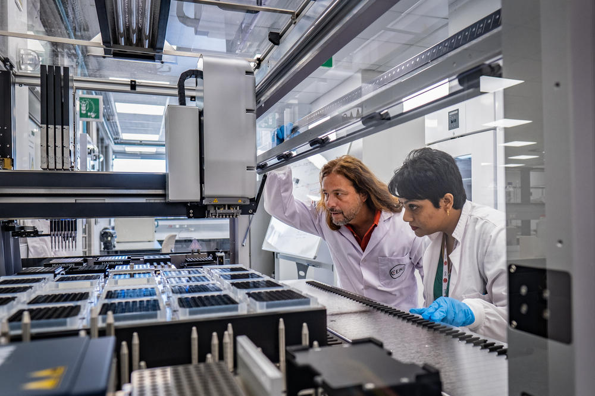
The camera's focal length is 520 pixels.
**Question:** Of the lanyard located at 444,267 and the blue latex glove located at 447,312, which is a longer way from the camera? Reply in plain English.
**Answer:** Seen from the camera, of the lanyard located at 444,267 and the blue latex glove located at 447,312 the further one is the lanyard.

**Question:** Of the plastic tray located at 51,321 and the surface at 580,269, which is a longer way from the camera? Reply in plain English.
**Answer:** Seen from the camera, of the plastic tray located at 51,321 and the surface at 580,269 the further one is the plastic tray located at 51,321.

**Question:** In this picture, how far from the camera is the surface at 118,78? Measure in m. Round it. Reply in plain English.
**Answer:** In this image, the depth of the surface at 118,78 is roughly 1.66 m.

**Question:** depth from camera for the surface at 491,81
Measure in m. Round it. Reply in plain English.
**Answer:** The surface at 491,81 is at a depth of 0.74 m.

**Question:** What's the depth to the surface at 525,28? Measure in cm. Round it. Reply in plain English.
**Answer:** From the viewpoint of this photo, the surface at 525,28 is 71 cm away.

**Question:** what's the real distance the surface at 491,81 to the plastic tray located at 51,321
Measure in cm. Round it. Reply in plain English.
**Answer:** The surface at 491,81 and the plastic tray located at 51,321 are 75 cm apart.

